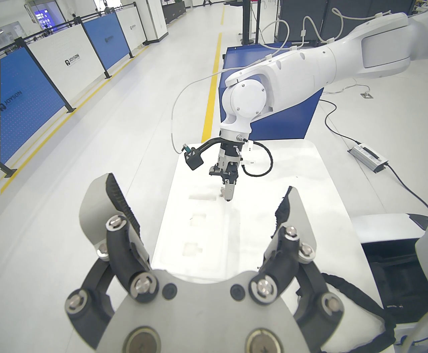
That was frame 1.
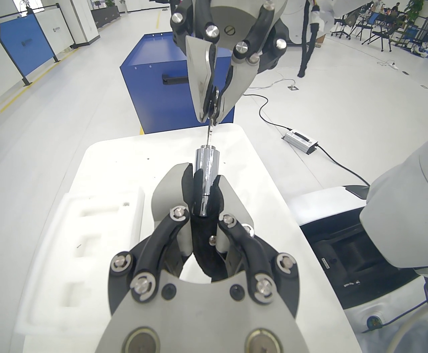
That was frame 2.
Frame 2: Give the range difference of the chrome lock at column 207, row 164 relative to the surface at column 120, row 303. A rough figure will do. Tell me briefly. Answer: About 63 millimetres further away.
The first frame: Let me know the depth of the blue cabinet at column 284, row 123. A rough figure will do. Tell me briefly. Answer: It's 720 millimetres away.
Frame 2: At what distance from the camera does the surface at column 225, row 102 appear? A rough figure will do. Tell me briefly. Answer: Close to 114 millimetres.
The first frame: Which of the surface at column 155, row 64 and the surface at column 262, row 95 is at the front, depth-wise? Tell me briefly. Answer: The nearer one is the surface at column 262, row 95.
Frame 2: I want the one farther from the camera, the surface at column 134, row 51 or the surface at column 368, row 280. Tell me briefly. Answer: The surface at column 134, row 51, it's more distant.
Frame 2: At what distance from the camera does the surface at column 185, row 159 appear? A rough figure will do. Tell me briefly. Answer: Depth: 528 millimetres.
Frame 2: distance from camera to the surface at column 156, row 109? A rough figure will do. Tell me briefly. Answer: It's about 629 millimetres away.
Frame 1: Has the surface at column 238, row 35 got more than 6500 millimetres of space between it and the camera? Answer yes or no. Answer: no
